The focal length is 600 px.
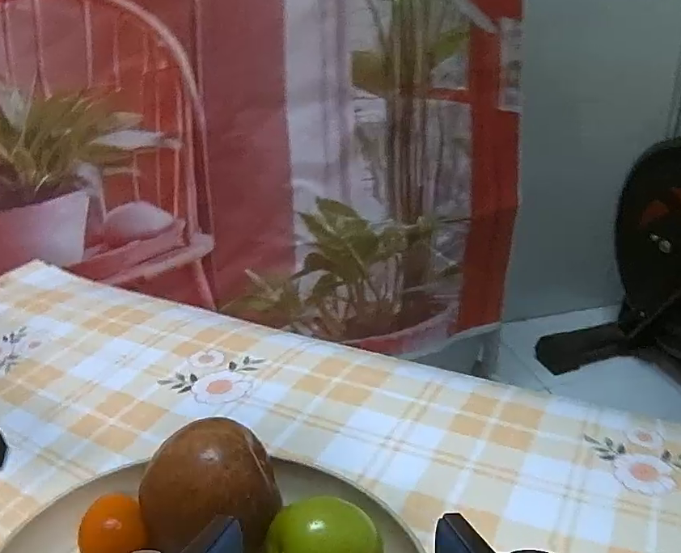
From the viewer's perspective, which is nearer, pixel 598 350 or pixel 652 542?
pixel 652 542

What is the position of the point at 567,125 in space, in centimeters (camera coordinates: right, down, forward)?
(51.4, -36.3, 129.8)

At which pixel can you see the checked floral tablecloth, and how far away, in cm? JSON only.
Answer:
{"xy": [527, 444], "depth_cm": 32.4}

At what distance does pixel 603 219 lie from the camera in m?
1.396

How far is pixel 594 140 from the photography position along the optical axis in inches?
52.10

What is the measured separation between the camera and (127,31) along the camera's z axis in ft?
2.016

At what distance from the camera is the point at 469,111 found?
86.1cm

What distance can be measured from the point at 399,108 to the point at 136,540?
700mm

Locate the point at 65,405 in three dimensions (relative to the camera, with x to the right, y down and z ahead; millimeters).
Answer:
(-184, 81, 369)

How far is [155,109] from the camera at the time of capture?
2.187 ft

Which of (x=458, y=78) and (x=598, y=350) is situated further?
(x=598, y=350)

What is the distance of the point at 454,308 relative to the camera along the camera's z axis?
3.227 feet

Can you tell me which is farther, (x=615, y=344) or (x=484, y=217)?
(x=615, y=344)

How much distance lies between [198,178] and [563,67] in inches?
36.19

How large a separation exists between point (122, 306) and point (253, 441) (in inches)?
11.90

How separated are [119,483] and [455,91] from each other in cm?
73.4

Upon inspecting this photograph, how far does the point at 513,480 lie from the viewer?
0.296 meters

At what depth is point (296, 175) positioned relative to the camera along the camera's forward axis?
786 mm
